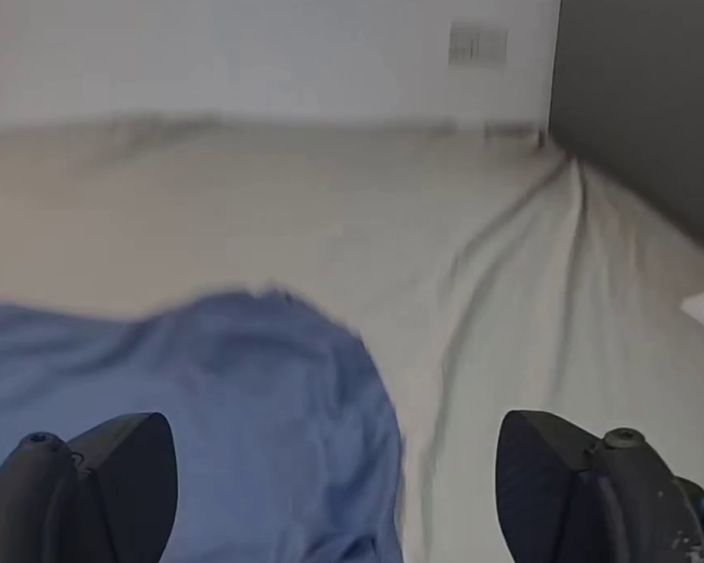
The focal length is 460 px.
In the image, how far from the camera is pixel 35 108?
122.5cm

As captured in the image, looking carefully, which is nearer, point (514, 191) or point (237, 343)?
point (237, 343)

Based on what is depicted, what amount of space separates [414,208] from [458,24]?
0.731 metres

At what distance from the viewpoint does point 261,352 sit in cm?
42.3

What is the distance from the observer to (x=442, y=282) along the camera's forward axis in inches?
23.13

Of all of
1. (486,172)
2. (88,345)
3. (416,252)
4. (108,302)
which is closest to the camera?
(88,345)

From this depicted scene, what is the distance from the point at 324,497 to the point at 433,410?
13.2 cm

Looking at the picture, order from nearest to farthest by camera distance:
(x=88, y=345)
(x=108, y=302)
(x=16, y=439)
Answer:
(x=16, y=439), (x=88, y=345), (x=108, y=302)

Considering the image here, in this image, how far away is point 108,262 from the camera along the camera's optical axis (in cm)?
59.6

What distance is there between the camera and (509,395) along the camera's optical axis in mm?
418

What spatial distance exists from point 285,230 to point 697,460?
61.3 cm

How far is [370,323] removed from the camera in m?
0.515

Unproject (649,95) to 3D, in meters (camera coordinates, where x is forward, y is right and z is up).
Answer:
(0.749, 0.602, 0.349)

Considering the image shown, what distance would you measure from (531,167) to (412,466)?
0.866m

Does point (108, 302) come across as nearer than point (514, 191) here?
Yes

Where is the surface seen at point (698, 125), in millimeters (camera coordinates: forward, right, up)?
(620, 603, 245)

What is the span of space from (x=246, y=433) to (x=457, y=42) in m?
1.219

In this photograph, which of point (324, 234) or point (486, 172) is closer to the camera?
point (324, 234)

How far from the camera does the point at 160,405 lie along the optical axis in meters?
0.385

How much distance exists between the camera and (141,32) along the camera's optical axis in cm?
113.1

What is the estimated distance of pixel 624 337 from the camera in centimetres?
48.2

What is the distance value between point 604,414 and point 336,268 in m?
0.373

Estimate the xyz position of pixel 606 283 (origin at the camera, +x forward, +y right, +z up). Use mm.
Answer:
(584, 353, -12)
